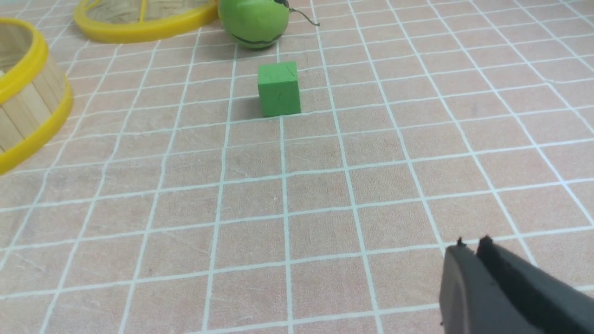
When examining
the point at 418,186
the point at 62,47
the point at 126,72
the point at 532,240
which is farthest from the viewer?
the point at 62,47

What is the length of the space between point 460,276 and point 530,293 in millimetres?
14

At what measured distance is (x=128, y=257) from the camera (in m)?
0.29

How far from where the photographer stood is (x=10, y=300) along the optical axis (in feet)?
0.89

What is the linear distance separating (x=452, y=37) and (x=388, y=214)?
0.28 m

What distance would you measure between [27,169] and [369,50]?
1.161 feet

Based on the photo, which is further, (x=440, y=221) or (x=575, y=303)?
(x=440, y=221)

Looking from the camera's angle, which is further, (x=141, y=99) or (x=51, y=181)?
(x=141, y=99)

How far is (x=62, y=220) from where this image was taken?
0.32 m

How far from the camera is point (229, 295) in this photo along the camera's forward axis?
0.26m

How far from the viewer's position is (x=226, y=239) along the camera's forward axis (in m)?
0.29

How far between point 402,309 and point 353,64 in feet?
0.93

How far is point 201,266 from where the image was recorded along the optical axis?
276 mm

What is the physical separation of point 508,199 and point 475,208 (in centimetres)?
2.5

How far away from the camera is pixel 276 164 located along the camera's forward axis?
1.126ft

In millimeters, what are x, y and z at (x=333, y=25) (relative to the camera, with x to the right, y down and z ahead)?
(35, -185, 523)

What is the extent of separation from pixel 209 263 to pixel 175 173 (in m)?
0.10

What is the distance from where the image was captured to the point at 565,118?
1.156ft

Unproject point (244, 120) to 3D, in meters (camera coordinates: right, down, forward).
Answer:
(-0.057, -0.050, 0.392)

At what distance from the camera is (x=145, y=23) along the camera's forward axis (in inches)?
20.95

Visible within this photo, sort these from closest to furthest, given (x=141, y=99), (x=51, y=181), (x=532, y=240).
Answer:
1. (x=532, y=240)
2. (x=51, y=181)
3. (x=141, y=99)

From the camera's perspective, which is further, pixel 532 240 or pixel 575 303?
pixel 532 240

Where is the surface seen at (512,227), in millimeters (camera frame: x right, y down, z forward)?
(136, 34, 277)
